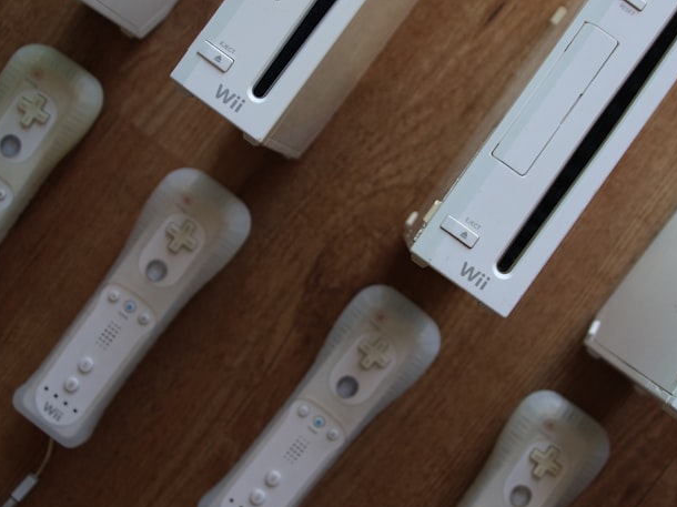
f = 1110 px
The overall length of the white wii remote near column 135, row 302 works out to 15.4 cm.
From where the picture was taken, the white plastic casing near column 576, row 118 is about 44.1 cm away.
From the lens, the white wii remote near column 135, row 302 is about 56.8 cm away.
